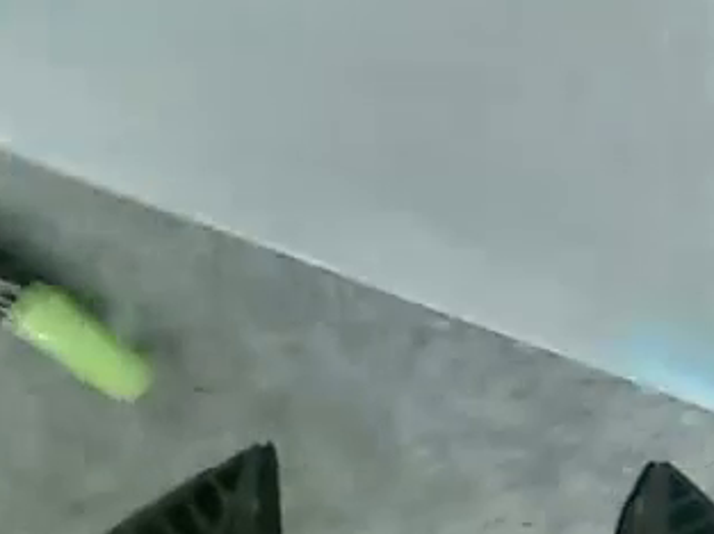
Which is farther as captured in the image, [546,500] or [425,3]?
[546,500]

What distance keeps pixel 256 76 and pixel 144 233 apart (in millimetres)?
34

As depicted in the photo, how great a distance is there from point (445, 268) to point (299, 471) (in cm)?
5.0

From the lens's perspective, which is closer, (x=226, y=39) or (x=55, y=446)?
(x=226, y=39)

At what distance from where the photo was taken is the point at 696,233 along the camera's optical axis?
175 mm

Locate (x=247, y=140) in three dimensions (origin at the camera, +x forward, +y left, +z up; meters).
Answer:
(0.173, 0.018, 0.021)

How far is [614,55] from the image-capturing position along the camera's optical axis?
0.544ft

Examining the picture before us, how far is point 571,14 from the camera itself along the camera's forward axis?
0.164 metres

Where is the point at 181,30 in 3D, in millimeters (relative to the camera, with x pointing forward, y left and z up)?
(168, 28, 38)

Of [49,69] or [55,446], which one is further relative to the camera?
[55,446]

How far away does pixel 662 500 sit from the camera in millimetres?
118

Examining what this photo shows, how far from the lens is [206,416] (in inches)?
7.57

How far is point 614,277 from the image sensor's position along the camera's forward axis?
0.178m

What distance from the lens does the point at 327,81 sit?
6.67 inches

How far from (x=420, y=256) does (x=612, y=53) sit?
0.046 meters

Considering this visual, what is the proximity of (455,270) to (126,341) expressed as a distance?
0.061m

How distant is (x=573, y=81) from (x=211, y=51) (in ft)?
0.193

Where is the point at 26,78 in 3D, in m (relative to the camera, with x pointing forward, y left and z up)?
(0.172, 0.054, 0.031)

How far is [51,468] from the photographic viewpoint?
19.8cm

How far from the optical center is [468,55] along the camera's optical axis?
167 mm

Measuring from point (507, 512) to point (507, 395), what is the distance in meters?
0.025
